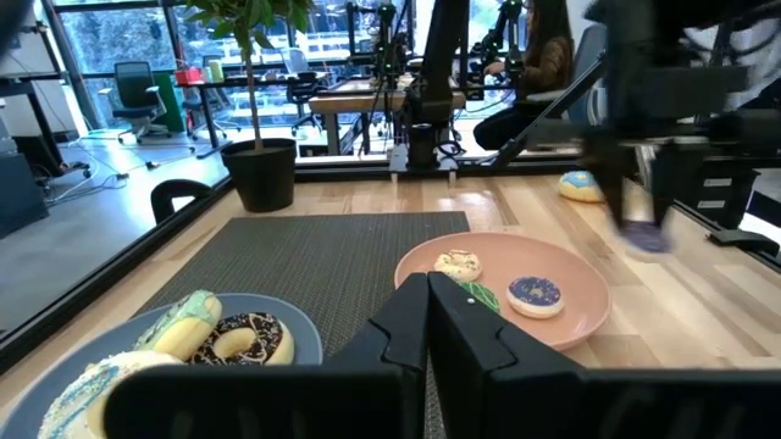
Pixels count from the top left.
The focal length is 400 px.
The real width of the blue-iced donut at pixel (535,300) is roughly 44 mm.
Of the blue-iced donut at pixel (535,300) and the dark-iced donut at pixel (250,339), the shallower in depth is the dark-iced donut.
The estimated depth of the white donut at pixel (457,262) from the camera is 387 mm.
